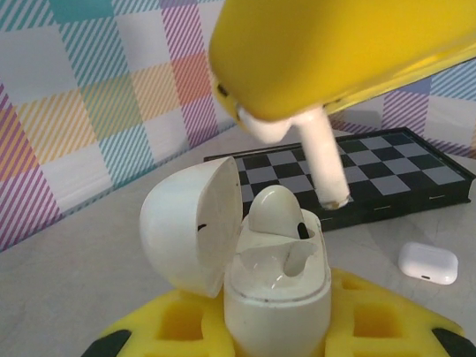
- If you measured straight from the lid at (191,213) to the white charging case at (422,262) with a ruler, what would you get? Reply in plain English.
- Straight-line distance, the lid at (191,213) to the white charging case at (422,262): 36.6 cm.
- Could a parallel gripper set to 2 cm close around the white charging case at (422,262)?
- No
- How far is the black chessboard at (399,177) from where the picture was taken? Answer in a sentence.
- Measured from the camera, the black chessboard at (399,177) is 47.6 cm away.
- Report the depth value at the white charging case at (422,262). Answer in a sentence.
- Seen from the camera, the white charging case at (422,262) lies at a depth of 36.7 cm.
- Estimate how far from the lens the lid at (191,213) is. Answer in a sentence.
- Measured from the camera, the lid at (191,213) is 5.7 cm away.
